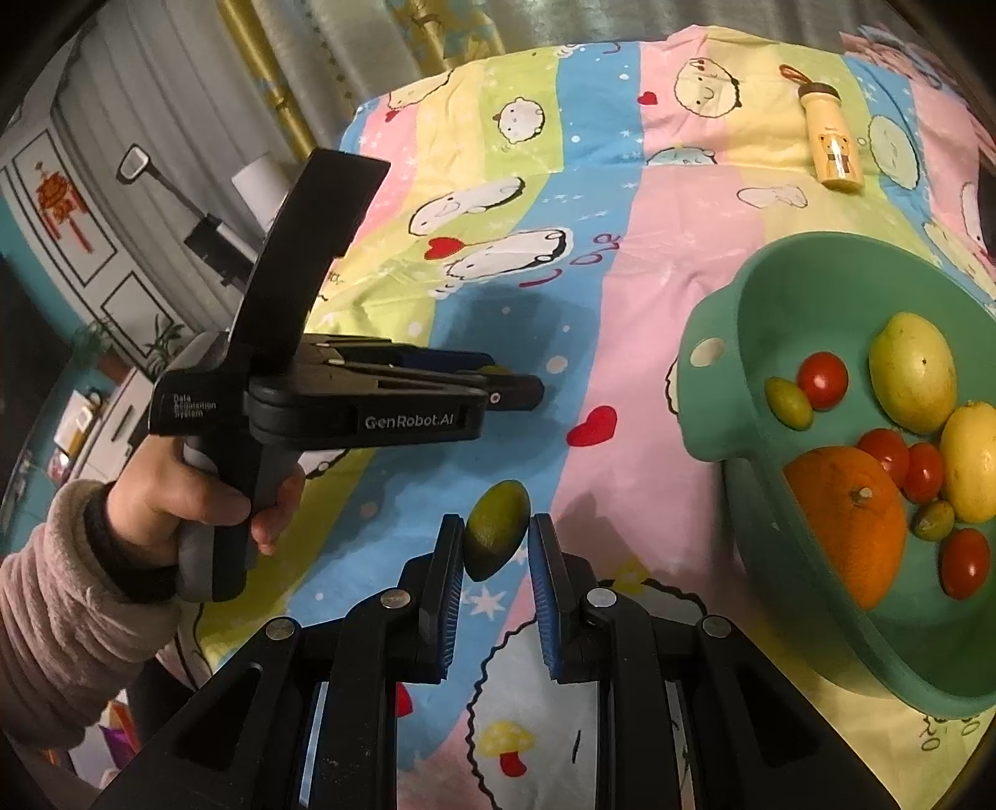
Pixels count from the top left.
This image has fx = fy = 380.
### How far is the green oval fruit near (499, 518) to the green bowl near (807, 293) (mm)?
175 millimetres.

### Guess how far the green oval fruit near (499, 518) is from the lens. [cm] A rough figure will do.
11 centimetres.

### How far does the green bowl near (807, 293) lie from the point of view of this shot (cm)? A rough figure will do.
13 centimetres.

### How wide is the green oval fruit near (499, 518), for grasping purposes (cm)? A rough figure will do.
2 centimetres.

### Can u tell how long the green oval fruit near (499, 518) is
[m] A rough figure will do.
0.03 metres.

